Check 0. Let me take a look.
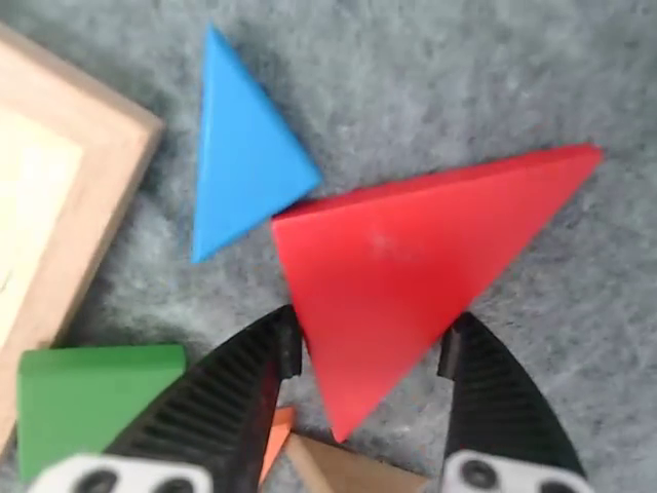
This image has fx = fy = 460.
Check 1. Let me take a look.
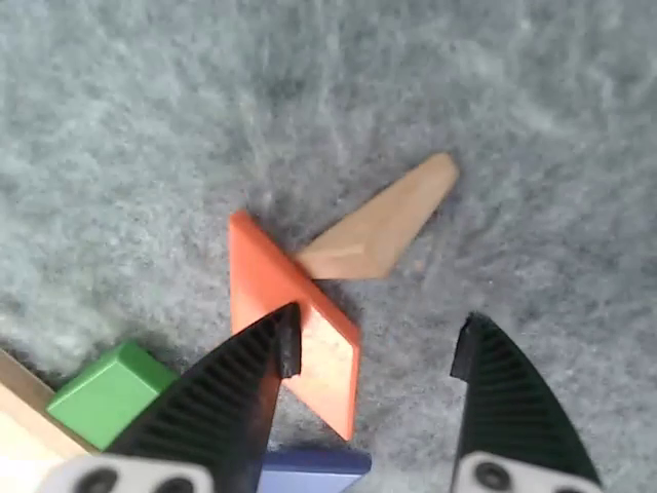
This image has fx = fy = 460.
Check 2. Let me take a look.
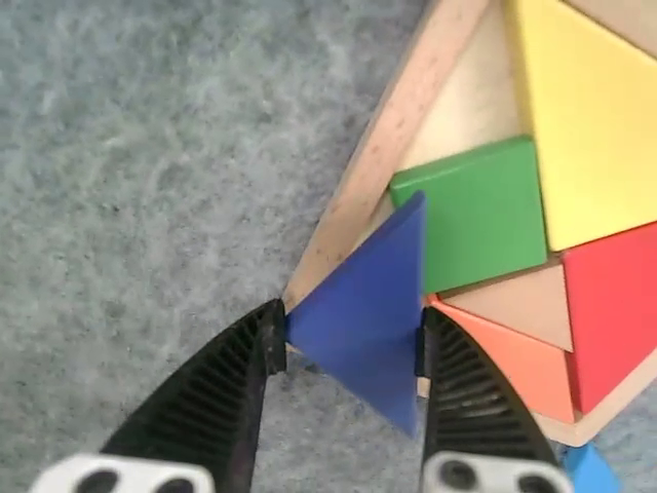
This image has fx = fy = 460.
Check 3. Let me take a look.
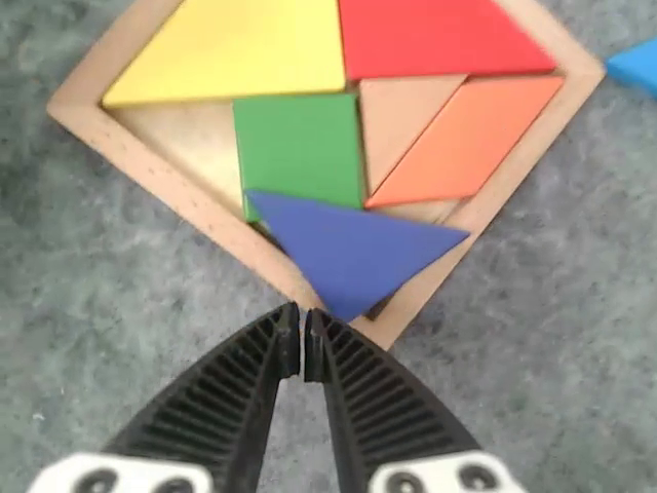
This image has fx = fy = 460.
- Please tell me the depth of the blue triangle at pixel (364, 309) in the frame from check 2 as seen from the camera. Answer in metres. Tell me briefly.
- 0.113 m or so.
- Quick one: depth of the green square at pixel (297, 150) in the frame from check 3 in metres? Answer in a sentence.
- It's about 0.139 m away.
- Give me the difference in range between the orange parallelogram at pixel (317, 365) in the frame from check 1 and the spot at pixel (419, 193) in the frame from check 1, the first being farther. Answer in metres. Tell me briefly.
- Roughly 0.021 m.
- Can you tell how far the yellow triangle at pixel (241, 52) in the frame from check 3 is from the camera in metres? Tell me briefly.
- 0.134 m from the camera.
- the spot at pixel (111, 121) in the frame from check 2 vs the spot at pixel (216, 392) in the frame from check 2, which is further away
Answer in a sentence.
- The spot at pixel (111, 121) in the frame from check 2 is the more distant one.
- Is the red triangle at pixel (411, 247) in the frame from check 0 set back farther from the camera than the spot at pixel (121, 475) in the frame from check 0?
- Yes
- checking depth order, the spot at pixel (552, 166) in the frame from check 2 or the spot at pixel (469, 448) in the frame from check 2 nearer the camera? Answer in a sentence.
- The spot at pixel (469, 448) in the frame from check 2 sits closer.
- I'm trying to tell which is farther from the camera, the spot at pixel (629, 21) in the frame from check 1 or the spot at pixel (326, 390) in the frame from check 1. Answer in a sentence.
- The farther one is the spot at pixel (326, 390) in the frame from check 1.
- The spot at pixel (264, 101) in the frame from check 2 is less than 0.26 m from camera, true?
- Yes
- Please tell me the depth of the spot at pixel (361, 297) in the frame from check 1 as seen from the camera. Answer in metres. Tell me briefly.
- Close to 0.125 m.
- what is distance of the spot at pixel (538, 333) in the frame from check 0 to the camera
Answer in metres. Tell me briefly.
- 0.118 m or so.
